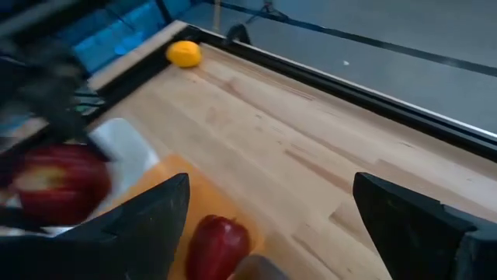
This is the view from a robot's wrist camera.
tool tip to the dark red apple near [220, 243] along axis (millimetres)	112
